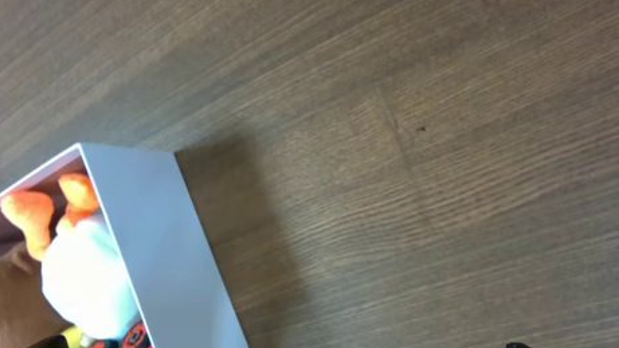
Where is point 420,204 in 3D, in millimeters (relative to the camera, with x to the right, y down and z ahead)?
(70, 20, 277)

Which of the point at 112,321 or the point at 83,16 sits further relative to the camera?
the point at 83,16

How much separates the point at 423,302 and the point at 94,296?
0.213 m

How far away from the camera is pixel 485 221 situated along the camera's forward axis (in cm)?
26.5

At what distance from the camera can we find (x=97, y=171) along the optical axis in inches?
9.99

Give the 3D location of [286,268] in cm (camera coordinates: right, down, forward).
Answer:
(-1.6, 6.7, 30.6)

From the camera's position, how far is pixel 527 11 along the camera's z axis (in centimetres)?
26.1

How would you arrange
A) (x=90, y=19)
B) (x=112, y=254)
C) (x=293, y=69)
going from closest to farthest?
(x=112, y=254) → (x=293, y=69) → (x=90, y=19)

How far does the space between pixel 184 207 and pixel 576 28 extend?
272 mm

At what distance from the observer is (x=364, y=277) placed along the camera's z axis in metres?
0.288

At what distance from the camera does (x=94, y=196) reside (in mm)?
287

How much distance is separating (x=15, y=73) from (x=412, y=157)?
1.221 feet

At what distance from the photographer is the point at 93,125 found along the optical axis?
1.207 ft

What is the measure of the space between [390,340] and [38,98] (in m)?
0.366

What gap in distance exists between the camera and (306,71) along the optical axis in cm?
30.5

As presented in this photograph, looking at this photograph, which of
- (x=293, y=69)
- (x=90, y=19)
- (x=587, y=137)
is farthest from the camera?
(x=90, y=19)

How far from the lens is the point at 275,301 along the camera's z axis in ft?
1.010

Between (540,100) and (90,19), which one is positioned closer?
(540,100)

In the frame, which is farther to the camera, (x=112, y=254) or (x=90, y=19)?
(x=90, y=19)

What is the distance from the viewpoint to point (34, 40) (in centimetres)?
39.4

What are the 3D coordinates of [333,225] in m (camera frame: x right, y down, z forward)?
(0.016, 0.035, 0.295)

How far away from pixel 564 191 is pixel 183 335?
23.8cm

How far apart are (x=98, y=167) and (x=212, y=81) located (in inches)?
4.40
